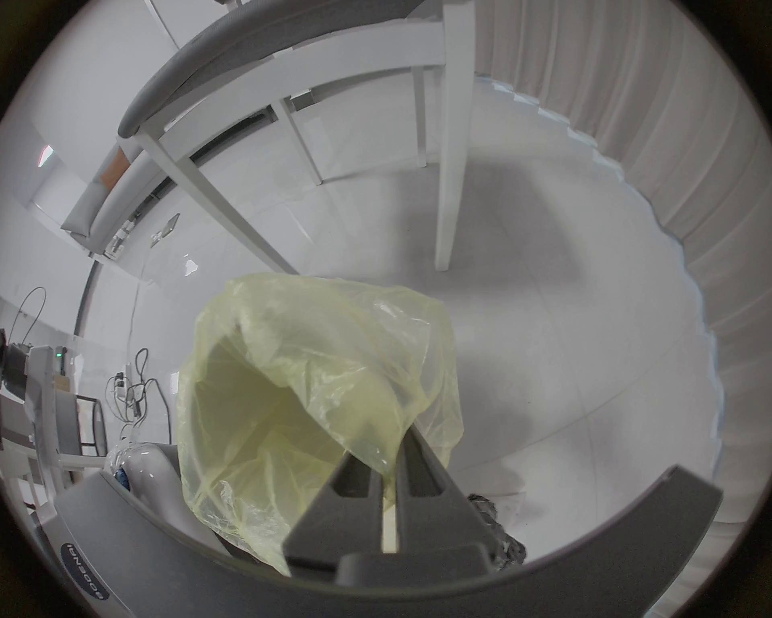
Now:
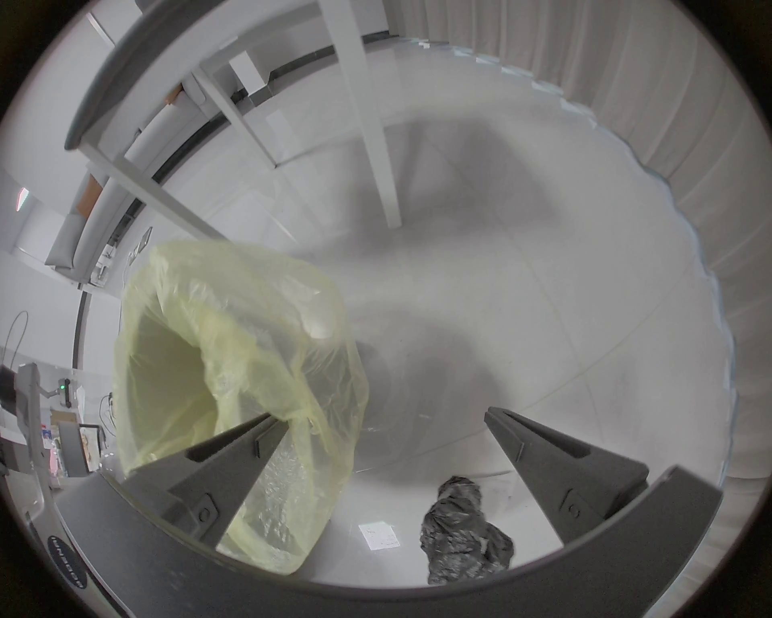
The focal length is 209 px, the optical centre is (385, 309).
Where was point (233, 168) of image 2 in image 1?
[273, 174]
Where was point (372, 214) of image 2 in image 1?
[420, 253]
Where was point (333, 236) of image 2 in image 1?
[381, 269]
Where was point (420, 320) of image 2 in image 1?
[457, 359]
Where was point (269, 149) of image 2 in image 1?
[313, 162]
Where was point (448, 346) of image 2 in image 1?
[478, 384]
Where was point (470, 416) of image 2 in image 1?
[488, 445]
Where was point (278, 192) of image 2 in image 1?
[323, 211]
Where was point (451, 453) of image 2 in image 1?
[471, 475]
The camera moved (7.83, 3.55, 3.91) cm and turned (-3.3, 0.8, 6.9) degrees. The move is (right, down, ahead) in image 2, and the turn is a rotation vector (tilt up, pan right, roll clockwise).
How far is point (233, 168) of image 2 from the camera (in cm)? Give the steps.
Same point in image 1: (273, 174)
Lens distortion: too large to triangulate
Estimated depth ≈ 61.7 cm
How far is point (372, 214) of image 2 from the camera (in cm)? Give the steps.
Same point in image 1: (420, 253)
Lens distortion: small
Without the rotation = (420, 253) rotated by (3.3, -0.8, -6.9) degrees = (410, 236)
Parallax in x = 410 − 372 = 38 px
Pixels from centre = 410 − 385 = 25 px
Depth = (focal length × move right − pixels from centre × move ahead) ÷ parallax = (209 × 7.83 − 25 × 3.91) ÷ 38 = (1636.47 − 97.75) ÷ 38 = 1538.72 ÷ 38 = 40.5 cm
